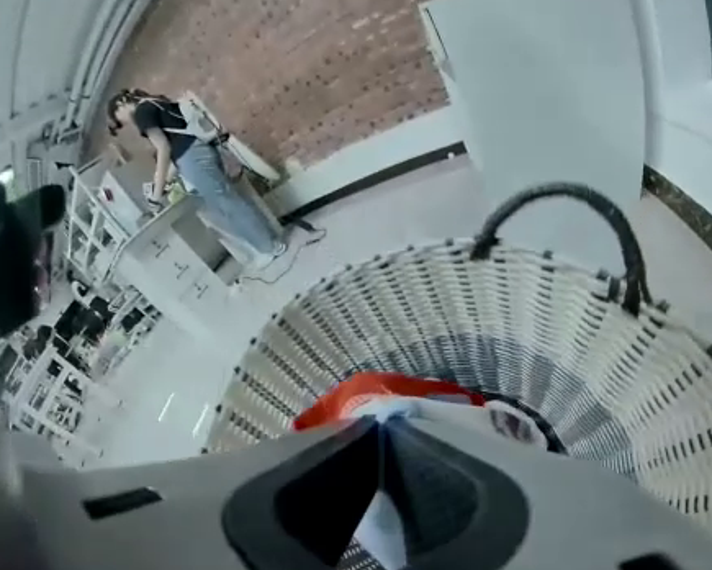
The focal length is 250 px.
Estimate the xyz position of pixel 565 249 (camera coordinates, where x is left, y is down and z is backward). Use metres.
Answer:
(-0.676, -0.122, -0.639)

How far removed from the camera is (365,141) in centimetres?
174.2

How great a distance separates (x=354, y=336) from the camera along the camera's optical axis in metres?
0.337

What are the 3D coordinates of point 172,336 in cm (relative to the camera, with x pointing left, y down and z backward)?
(168.8, 45.5, -198.3)

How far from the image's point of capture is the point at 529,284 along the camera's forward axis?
185 mm

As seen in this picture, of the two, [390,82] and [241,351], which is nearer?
[241,351]

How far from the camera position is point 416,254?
0.246 meters

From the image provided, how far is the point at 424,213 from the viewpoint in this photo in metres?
1.215

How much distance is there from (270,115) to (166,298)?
5.203ft

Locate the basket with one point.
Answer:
(591, 351)

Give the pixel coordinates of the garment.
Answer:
(382, 395)

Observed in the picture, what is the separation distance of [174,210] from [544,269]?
76.41 inches

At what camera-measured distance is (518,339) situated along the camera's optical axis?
233mm

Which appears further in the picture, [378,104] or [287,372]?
[378,104]

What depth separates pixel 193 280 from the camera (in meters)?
1.537

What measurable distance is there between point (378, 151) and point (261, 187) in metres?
1.190

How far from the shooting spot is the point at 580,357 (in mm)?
163

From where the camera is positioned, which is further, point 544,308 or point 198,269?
point 198,269

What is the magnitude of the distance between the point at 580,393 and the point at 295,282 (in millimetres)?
1345
